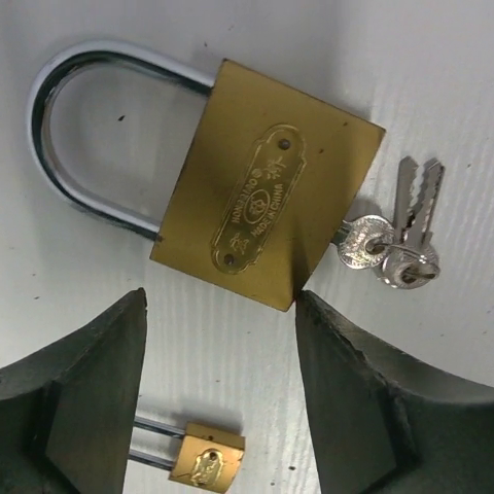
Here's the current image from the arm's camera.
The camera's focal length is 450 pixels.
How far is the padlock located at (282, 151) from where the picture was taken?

12.6 cm

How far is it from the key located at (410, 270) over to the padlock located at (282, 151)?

6.6 cm

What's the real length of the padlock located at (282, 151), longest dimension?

10.4 cm

